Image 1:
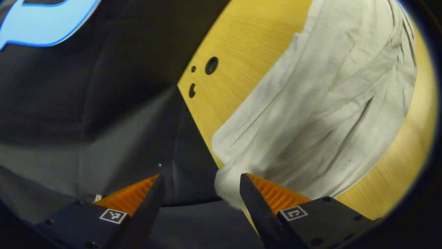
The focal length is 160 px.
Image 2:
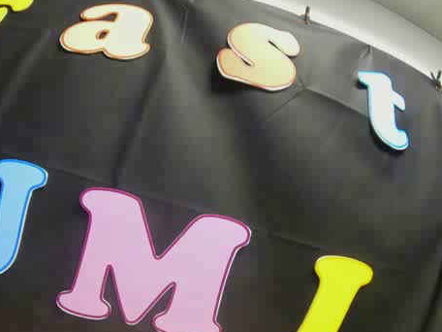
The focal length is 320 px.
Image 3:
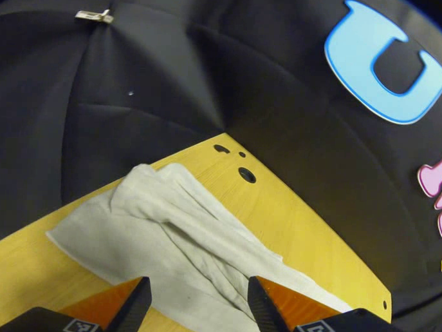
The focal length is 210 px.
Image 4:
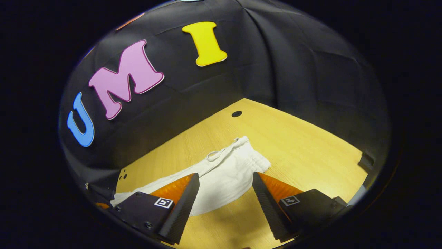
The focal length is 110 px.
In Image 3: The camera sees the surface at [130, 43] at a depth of 412 mm.
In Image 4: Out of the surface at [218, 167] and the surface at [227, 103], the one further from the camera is the surface at [227, 103].
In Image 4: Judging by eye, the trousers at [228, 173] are 268 mm from the camera.
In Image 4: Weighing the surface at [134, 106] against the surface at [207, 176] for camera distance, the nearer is the surface at [207, 176].
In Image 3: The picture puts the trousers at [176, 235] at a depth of 242 mm.
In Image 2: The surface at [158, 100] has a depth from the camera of 609 mm.
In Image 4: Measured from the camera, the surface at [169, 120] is 490 mm away.
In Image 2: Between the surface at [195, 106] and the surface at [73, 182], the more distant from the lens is the surface at [195, 106].
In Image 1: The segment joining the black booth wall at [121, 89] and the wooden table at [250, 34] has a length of 389 mm.
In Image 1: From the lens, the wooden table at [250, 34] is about 315 mm away.
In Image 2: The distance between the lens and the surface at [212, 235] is 561 mm.
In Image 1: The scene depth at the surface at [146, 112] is 508 mm.
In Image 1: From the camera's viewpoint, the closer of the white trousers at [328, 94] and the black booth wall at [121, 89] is the white trousers.
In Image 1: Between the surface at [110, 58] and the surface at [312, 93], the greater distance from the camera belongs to the surface at [110, 58].
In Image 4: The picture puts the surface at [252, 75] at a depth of 528 mm.
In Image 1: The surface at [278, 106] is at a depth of 217 mm.
